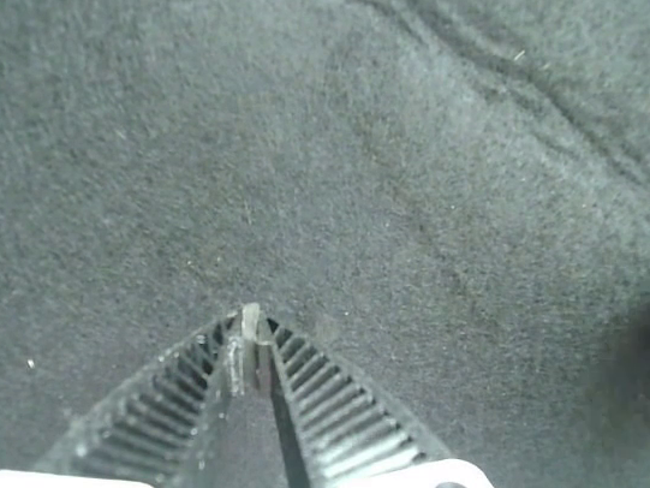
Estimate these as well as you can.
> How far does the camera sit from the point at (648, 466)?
14.7 centimetres
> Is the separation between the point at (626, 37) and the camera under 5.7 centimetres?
nope
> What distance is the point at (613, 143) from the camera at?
14.2 centimetres
